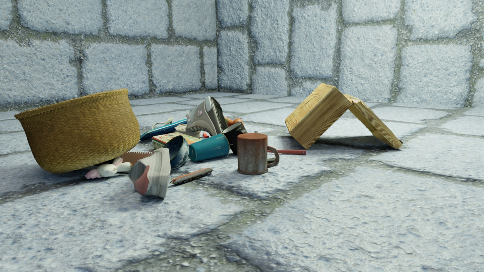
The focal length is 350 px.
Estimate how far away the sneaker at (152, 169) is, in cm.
87.5
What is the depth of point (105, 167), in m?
0.954
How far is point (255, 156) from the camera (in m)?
0.950
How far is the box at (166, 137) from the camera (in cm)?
122.9
